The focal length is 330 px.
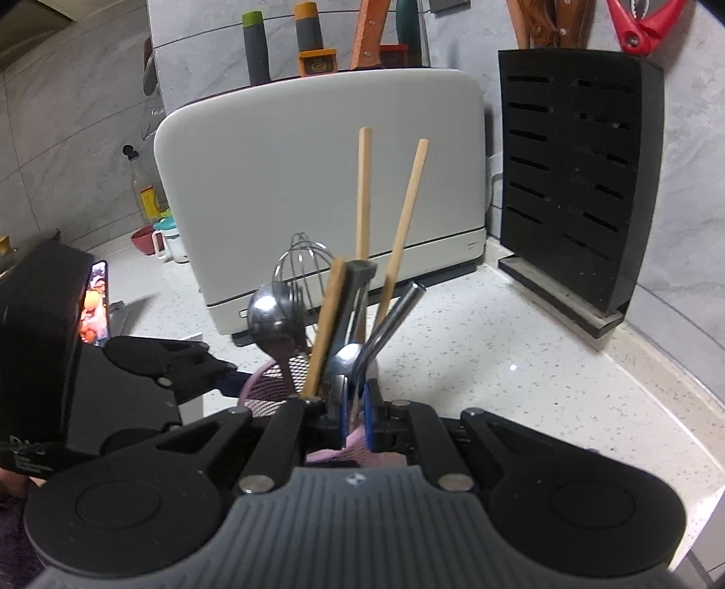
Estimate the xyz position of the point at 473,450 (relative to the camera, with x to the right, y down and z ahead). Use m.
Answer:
(0.028, 0.035, 0.074)

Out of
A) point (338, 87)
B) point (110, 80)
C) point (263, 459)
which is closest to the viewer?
point (263, 459)

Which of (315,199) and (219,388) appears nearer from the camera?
(219,388)

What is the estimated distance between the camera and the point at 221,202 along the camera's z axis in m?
0.305

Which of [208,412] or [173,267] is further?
[173,267]

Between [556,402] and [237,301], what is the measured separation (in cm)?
35.0

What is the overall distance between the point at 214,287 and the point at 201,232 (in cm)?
6.6

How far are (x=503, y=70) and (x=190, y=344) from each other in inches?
14.51

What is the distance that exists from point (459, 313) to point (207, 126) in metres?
0.340

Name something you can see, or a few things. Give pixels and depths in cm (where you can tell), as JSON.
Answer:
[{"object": "large white appliance", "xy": [317, 181], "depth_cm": 33.0}, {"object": "bent metal straw", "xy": [399, 312]}, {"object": "pink mesh utensil holder", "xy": [272, 375]}, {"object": "black slotted knife block", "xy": [580, 158], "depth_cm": 22.2}]

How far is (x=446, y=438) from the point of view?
0.241 ft

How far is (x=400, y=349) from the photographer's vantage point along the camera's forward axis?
0.357 m

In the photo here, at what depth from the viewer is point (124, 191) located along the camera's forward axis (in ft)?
2.468

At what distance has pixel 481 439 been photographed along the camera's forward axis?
7.1cm

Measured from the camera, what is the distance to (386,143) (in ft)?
1.089

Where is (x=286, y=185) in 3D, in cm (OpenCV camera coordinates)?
(-7.1, -12.0, 32.0)

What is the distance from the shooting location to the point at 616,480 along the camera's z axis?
4.8cm

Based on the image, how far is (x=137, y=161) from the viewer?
0.691m
